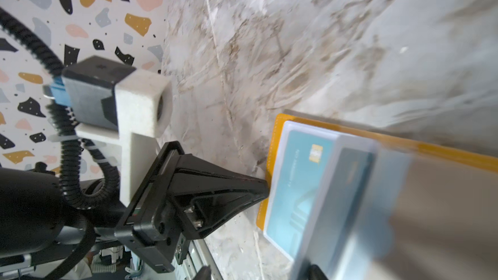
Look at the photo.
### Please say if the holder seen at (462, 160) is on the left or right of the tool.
right

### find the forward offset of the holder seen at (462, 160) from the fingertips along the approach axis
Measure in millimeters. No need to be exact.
14 mm

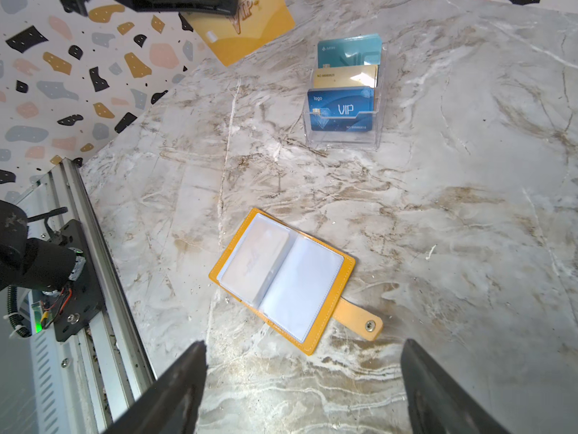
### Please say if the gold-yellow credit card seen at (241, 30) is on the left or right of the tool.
left

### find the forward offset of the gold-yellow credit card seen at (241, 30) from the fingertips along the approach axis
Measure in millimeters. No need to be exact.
185 mm

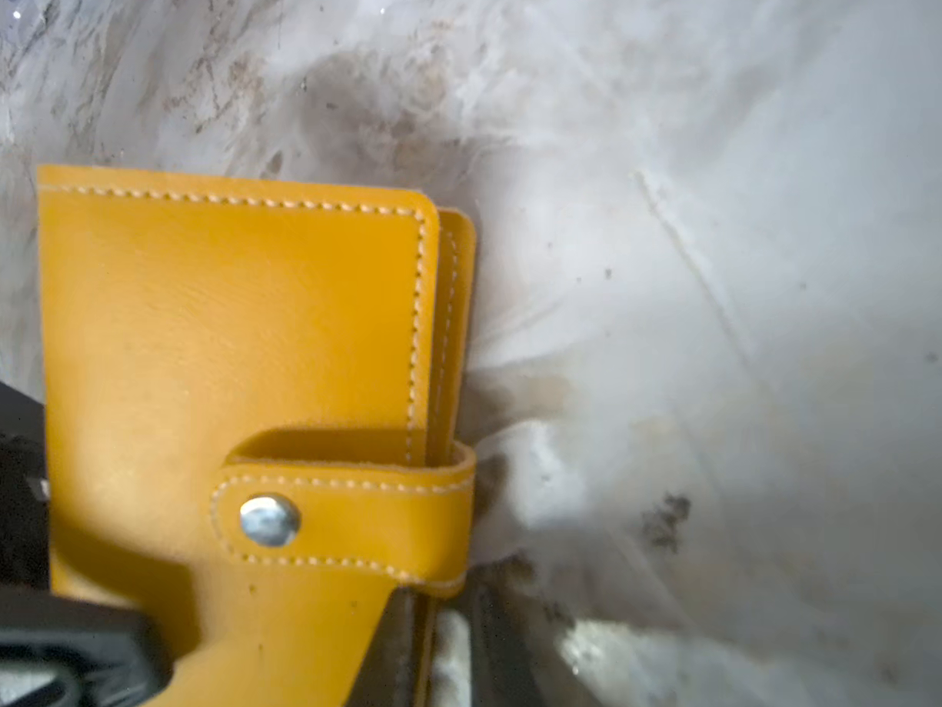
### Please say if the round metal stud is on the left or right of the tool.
left

